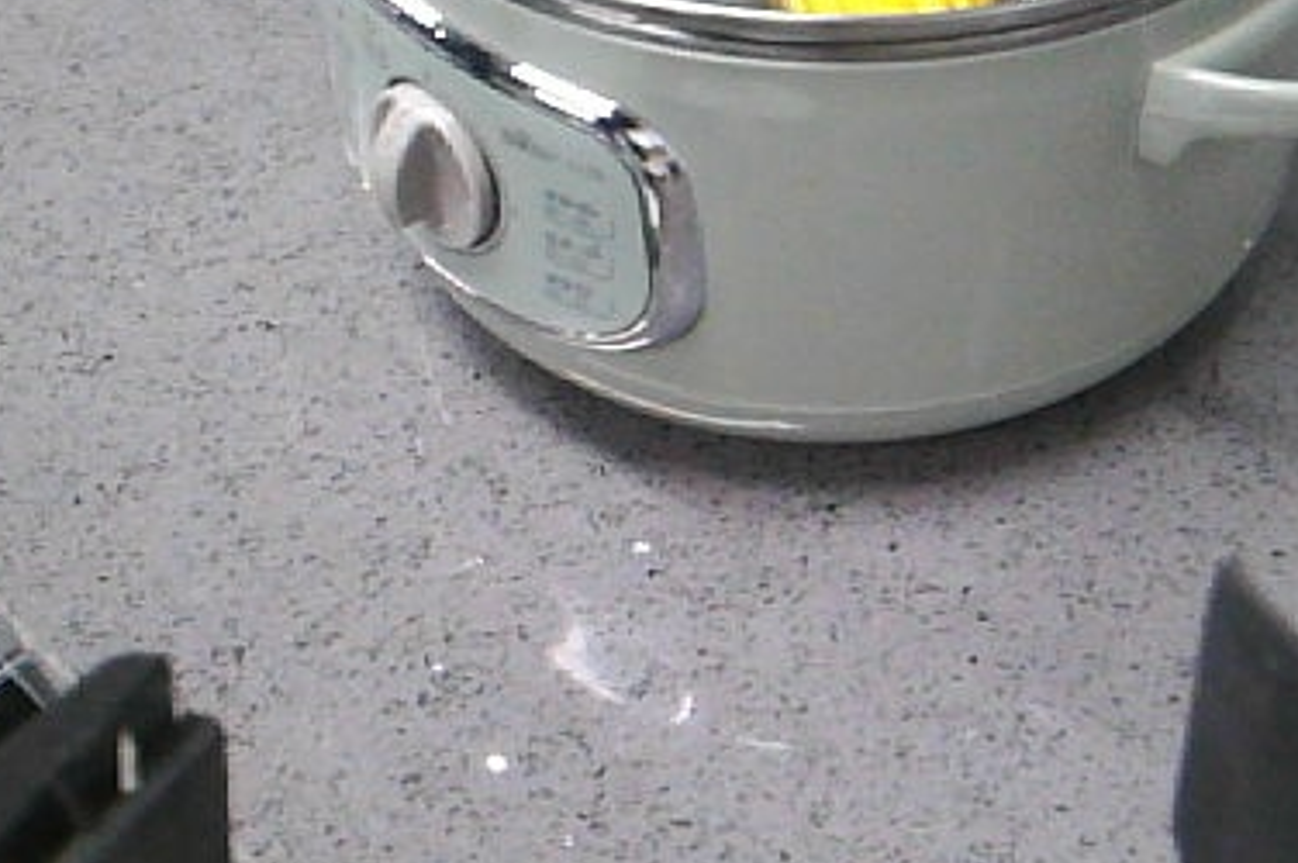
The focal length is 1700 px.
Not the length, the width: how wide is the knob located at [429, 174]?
About 0.04 m.

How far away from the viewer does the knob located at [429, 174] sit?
About 0.37 m.

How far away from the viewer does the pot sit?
About 0.34 m.

